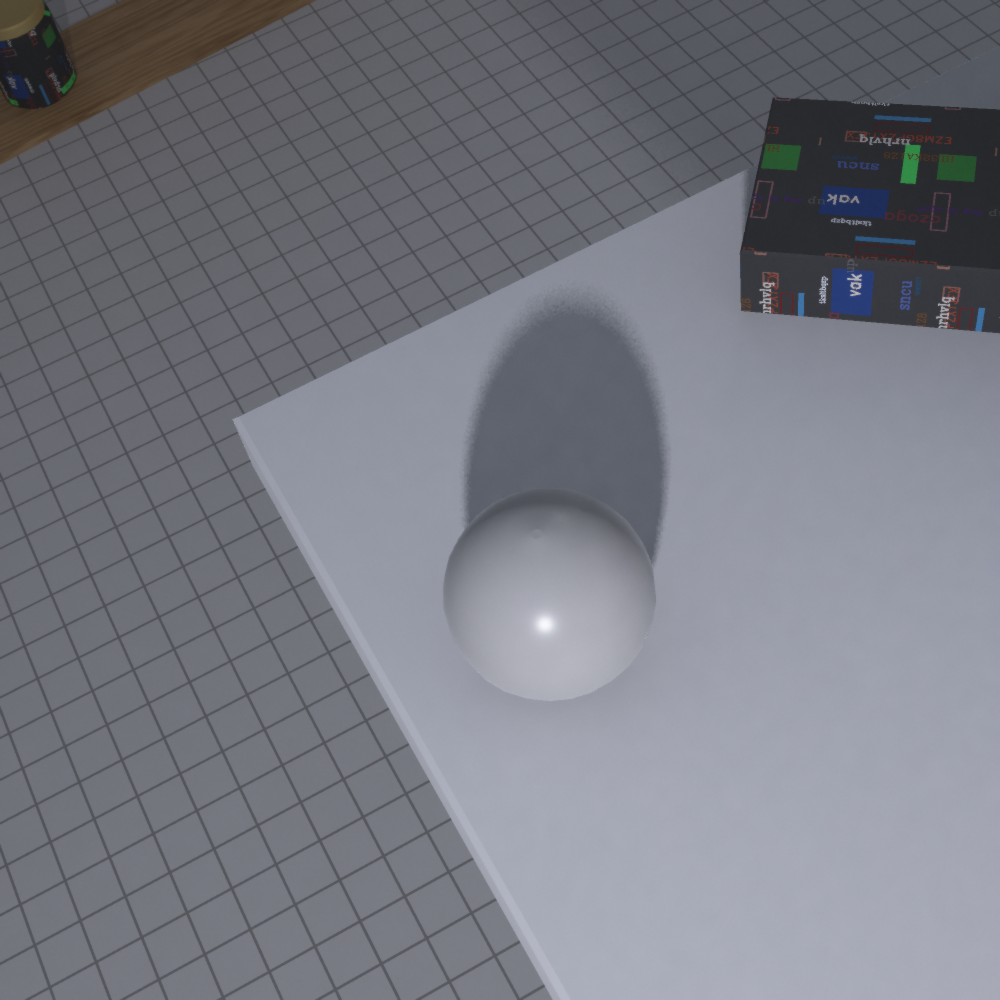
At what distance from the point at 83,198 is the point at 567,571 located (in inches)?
57.79

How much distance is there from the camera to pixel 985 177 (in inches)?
19.48

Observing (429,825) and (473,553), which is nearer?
(473,553)

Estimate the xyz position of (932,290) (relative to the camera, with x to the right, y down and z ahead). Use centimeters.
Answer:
(13.1, -6.3, 48.5)

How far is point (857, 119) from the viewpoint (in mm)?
517

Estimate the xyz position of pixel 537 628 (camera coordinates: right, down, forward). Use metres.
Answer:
(0.009, 0.032, 0.400)

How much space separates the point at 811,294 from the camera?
0.499 metres

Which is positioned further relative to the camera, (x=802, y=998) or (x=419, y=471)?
(x=419, y=471)

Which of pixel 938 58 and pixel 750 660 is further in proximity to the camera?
pixel 938 58

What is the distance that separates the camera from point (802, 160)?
0.510 metres

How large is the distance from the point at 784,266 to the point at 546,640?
159mm

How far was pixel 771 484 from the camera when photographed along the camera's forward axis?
47.3 cm

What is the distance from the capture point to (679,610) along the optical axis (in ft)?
1.484

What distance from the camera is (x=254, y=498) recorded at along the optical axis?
4.832 ft

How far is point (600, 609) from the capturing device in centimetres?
40.2

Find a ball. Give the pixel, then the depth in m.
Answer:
(549, 594), 0.399 m

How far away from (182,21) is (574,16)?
1.528 ft

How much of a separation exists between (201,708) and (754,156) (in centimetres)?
79.3
